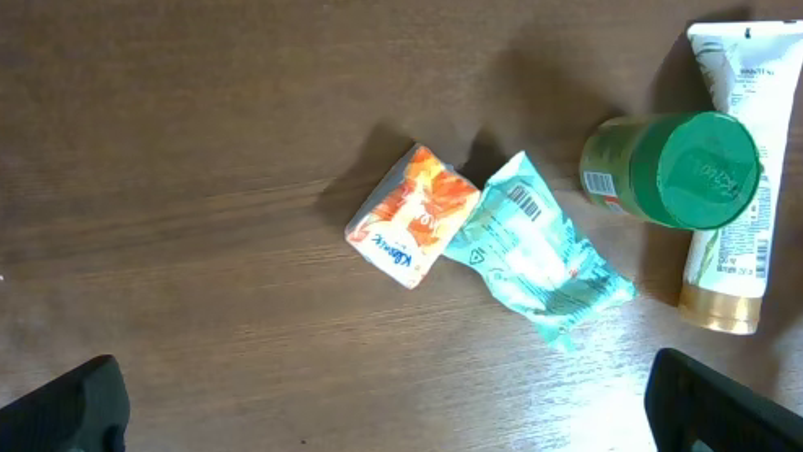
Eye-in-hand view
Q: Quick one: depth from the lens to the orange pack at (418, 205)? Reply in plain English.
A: The z-distance from the camera to the orange pack at (418, 205) is 31.7 centimeters.
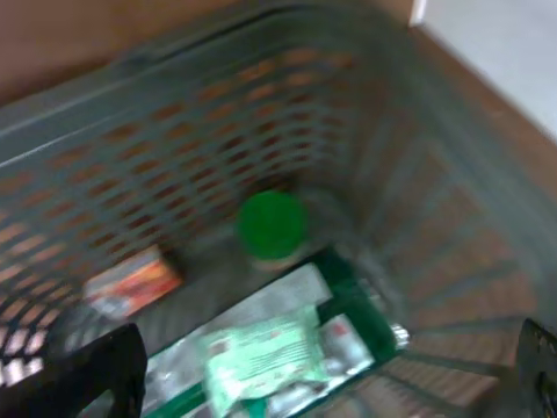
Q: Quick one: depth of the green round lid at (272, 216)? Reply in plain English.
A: The z-distance from the camera to the green round lid at (272, 216) is 38.9 centimeters.
